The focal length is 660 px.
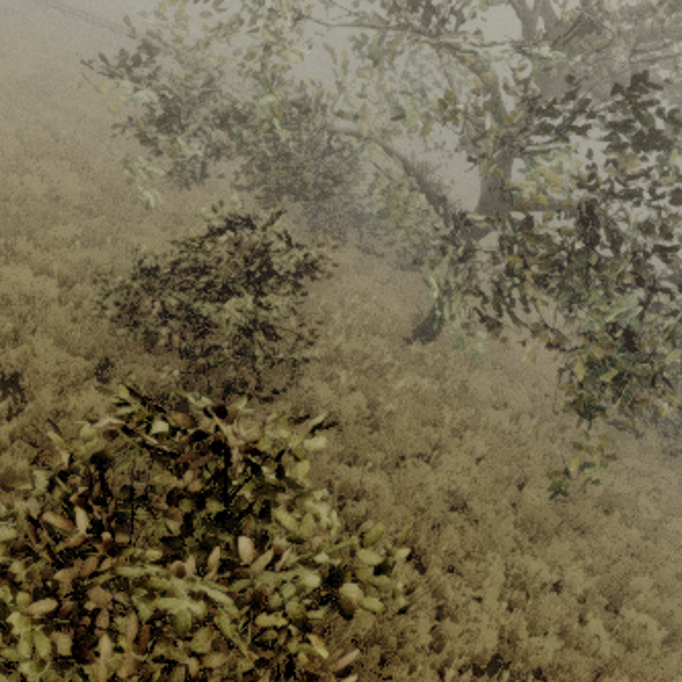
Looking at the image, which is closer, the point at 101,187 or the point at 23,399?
the point at 23,399

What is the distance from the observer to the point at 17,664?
3124 millimetres

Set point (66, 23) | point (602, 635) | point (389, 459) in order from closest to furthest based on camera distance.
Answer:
point (602, 635), point (389, 459), point (66, 23)

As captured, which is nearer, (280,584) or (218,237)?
(280,584)

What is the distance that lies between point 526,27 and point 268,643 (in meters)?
10.7

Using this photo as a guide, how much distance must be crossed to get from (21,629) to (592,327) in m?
5.62

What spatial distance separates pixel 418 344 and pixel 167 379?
5.95 m

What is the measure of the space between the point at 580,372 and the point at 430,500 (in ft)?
10.5

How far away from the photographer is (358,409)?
10383mm

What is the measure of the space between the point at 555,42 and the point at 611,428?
9.01m

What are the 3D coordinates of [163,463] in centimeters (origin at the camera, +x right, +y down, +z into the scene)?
(-109, 76, 426)

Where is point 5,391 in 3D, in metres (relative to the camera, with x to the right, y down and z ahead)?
(-3.85, 0.57, 8.05)

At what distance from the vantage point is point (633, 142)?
6.69 meters

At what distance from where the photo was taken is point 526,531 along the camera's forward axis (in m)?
9.50

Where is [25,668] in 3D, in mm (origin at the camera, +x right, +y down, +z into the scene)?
(-1327, 1395, 2995)

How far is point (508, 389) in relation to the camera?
44.1 ft

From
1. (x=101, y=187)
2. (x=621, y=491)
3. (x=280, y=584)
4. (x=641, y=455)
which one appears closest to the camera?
(x=280, y=584)

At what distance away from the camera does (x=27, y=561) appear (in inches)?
138

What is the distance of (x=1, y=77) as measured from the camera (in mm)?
17855

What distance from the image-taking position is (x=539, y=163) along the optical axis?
322 inches

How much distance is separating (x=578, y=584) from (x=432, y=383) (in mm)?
4247

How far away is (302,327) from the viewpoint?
29.5 ft

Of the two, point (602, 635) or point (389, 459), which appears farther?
point (389, 459)
